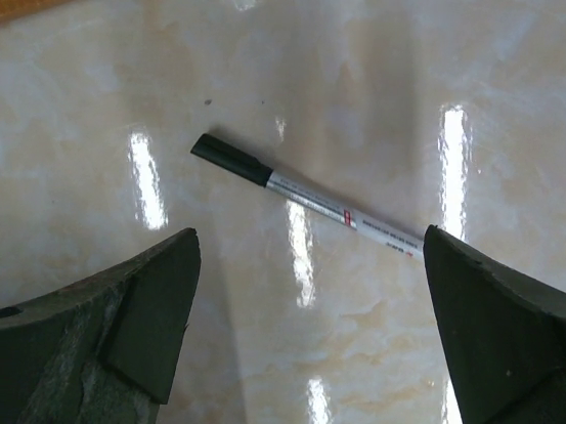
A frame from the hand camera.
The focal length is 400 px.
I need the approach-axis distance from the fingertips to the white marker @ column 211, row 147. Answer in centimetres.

6.2 cm

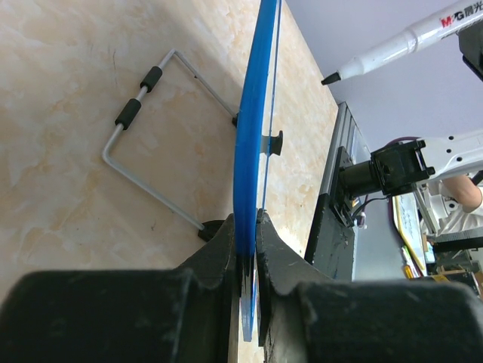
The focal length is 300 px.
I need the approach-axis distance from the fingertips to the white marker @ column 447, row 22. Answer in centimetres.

3.1 cm

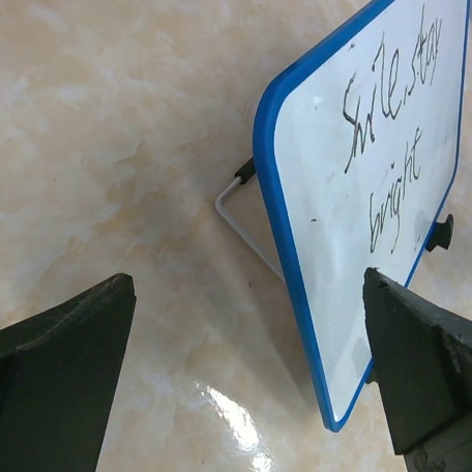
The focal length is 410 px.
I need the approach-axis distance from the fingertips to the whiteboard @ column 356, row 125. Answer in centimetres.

6.6 cm

